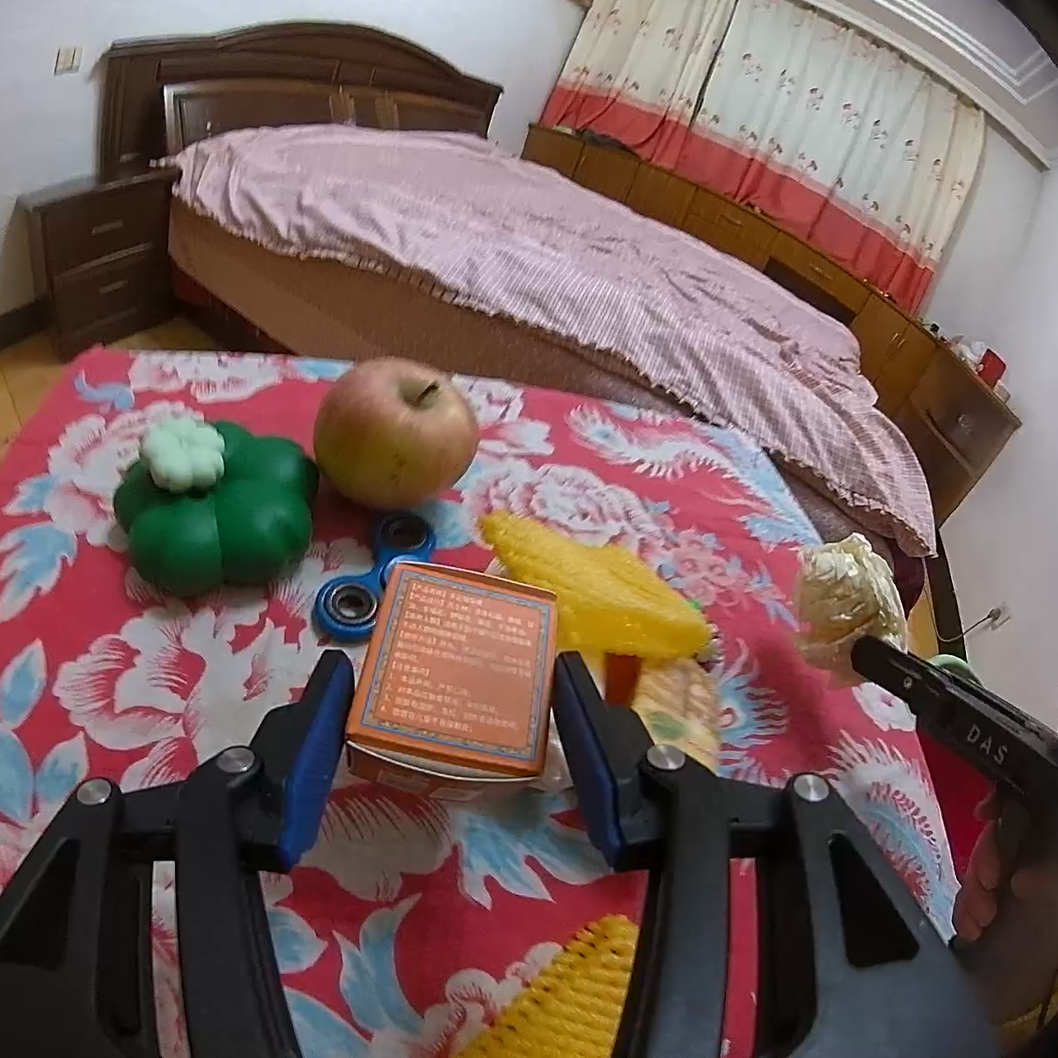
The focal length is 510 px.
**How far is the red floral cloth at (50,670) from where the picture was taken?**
about 14.7 cm

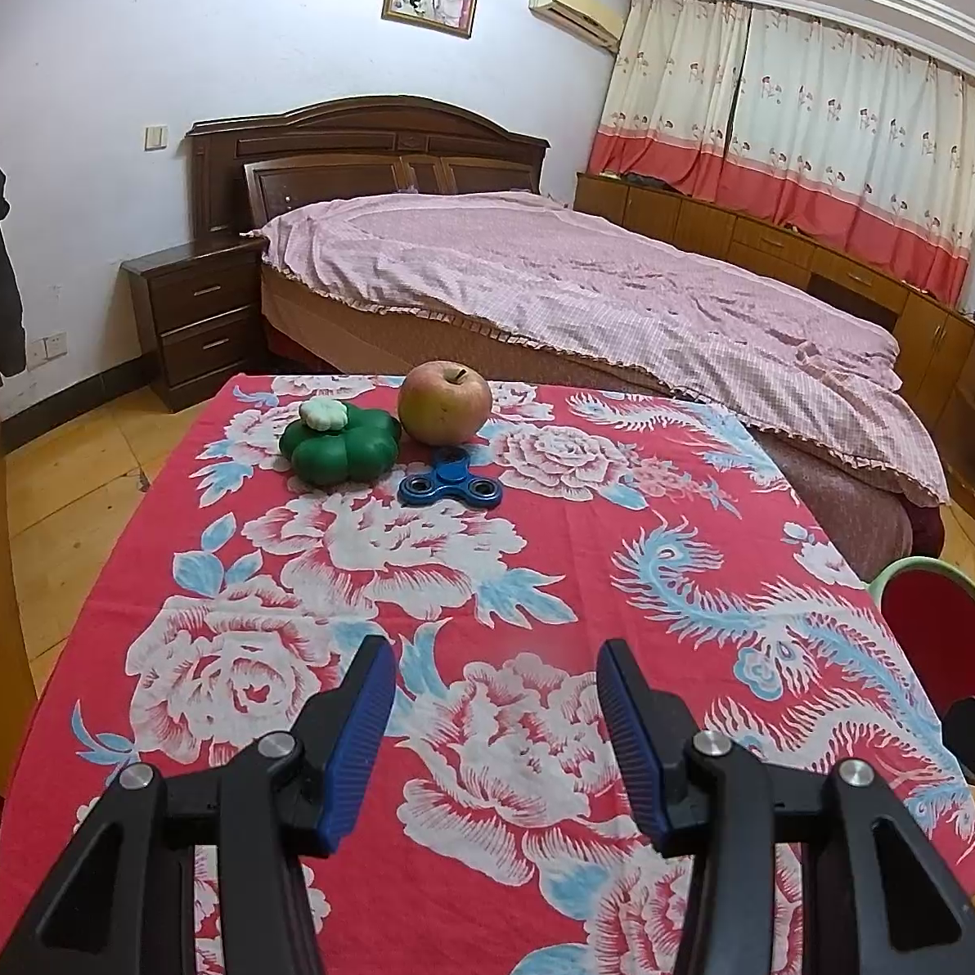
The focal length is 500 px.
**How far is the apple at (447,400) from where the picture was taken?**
about 36.6 cm

